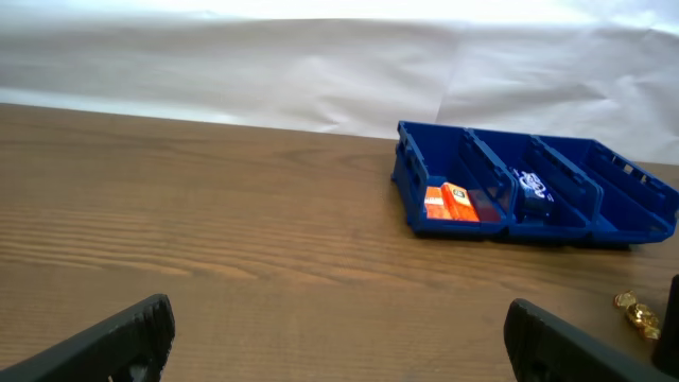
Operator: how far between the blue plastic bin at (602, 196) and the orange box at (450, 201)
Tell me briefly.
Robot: Roughly 15.7cm.
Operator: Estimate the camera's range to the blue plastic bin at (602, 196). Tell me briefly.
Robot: Close to 37.0cm.
